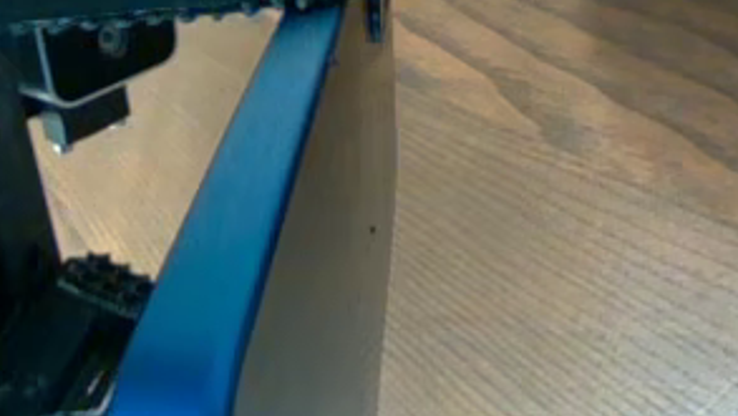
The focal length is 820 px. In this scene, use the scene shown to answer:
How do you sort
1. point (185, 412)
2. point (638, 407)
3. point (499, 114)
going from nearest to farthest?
1. point (185, 412)
2. point (638, 407)
3. point (499, 114)

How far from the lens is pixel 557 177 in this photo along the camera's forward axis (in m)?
0.263

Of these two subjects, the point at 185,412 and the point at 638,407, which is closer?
the point at 185,412

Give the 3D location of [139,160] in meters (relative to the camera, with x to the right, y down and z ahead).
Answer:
(-0.148, -0.031, 0.525)

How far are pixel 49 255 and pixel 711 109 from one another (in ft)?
0.574

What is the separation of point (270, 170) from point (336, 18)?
0.111 ft

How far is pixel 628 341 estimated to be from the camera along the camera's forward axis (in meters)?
0.235

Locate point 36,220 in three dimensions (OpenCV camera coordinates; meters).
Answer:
(-0.069, 0.003, 0.167)

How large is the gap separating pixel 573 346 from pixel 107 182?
15.77 inches

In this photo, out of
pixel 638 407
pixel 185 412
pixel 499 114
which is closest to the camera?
pixel 185 412

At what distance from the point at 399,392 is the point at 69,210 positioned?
0.392 meters

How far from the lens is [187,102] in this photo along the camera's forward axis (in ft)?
1.589

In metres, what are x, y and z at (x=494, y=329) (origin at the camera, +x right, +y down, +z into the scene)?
(0.042, 0.041, 0.275)

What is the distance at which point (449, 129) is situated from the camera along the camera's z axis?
1.003 feet

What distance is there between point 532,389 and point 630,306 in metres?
0.044

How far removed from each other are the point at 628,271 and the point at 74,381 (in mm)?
157

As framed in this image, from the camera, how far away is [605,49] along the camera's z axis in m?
0.257

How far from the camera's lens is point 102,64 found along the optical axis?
19.0cm

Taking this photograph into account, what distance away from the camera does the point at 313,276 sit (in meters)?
0.074

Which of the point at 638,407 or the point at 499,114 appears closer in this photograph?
the point at 638,407

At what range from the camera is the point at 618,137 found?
0.816 ft

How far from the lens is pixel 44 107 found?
0.188 m
